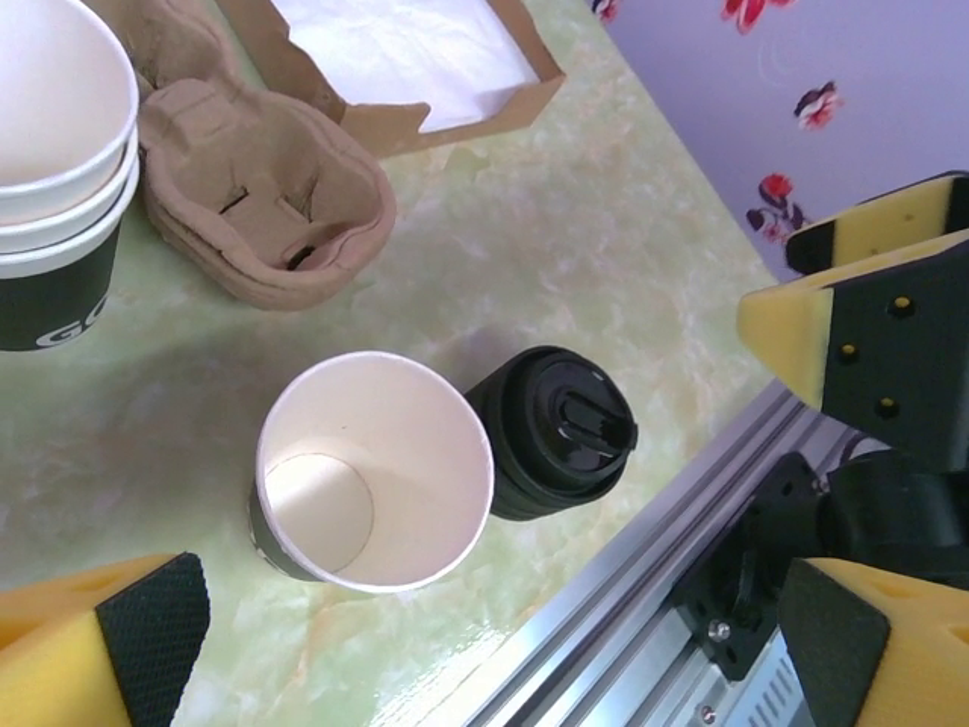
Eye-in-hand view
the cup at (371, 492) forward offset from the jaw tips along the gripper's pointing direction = 17.5 centimeters.
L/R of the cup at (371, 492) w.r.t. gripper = Left.
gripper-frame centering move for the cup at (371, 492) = Left 6.5 centimeters, then down 14.4 centimeters.
